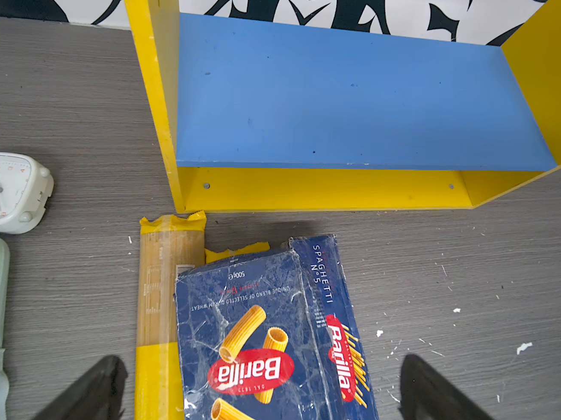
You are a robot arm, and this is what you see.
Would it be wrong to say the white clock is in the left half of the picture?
No
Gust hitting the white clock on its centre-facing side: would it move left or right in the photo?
Left
